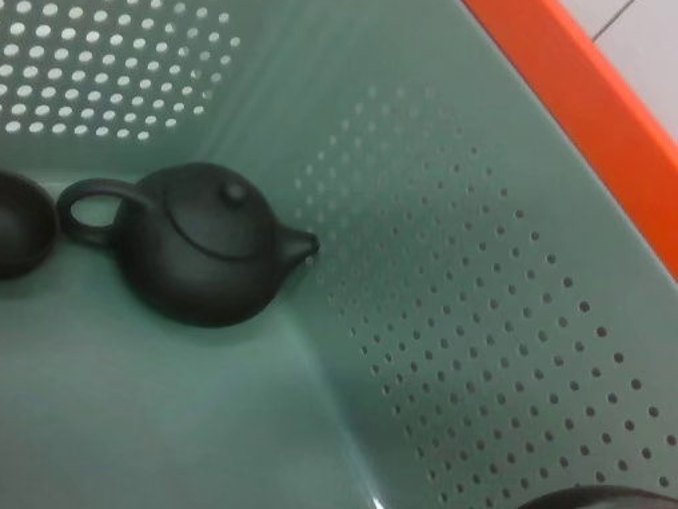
What width must the gripper clear to close on the dark teapot, in cm?
=> 8.3
From the camera, how far is the dark teapot, in cm?
=> 34.4
